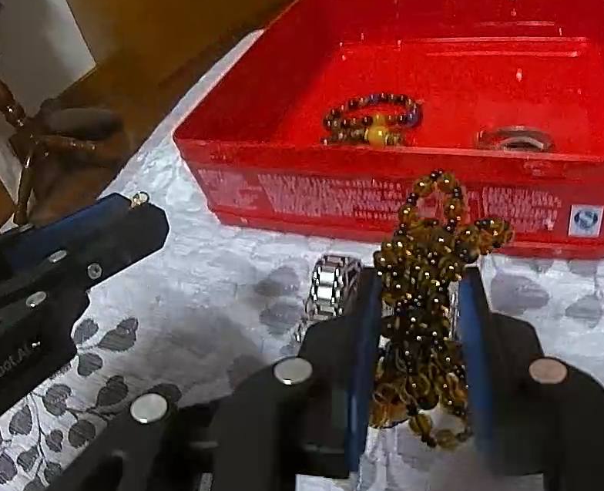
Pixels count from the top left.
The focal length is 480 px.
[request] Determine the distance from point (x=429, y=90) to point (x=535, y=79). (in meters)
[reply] 0.082m.
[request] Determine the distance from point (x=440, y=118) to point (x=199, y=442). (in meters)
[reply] 0.282m.
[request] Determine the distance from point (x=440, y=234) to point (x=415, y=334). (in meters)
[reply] 0.028m.
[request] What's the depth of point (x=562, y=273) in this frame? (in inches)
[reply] 8.0in.
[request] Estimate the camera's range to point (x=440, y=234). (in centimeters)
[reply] 12.5cm.
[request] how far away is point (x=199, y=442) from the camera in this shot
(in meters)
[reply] 0.079m.
